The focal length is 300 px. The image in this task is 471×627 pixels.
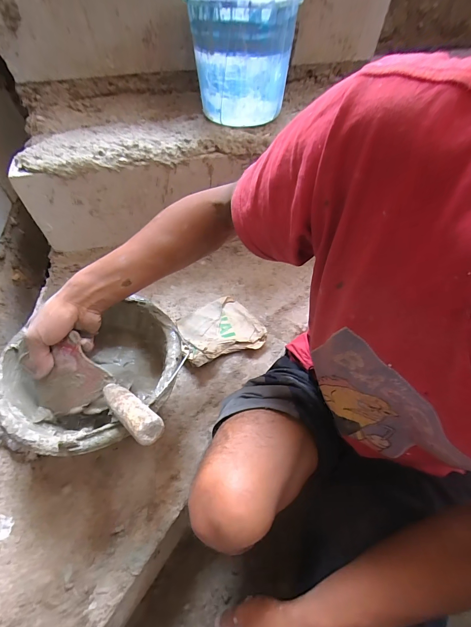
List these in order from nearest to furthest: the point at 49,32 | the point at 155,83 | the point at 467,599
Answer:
1. the point at 467,599
2. the point at 49,32
3. the point at 155,83

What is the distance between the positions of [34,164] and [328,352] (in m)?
0.631

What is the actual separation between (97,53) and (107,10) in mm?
85

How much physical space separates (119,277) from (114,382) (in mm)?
150

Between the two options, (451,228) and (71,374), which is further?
(71,374)

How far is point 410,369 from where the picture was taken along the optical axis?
0.859ft

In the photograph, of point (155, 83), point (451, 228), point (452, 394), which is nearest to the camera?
point (451, 228)

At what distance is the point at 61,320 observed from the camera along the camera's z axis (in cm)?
40.6

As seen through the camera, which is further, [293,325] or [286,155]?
[293,325]

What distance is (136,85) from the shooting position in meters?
0.737

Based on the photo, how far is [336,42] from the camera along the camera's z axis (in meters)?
0.722

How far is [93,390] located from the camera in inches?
17.12

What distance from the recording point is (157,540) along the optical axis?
447mm

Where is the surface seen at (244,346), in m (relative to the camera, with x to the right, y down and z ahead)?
(0.018, 0.070, 0.630)

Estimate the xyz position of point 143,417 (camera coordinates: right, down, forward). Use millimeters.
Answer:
(-100, 113, 326)

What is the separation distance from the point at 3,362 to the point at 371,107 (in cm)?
51.8

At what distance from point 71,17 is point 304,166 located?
740 mm

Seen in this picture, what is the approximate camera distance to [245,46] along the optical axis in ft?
1.731

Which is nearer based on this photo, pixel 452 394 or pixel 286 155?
pixel 452 394

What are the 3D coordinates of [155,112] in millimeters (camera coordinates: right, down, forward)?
(-193, -486, 724)

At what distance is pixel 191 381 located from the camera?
59.2 centimetres

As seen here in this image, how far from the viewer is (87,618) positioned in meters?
0.395

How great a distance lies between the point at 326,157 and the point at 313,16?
723 millimetres
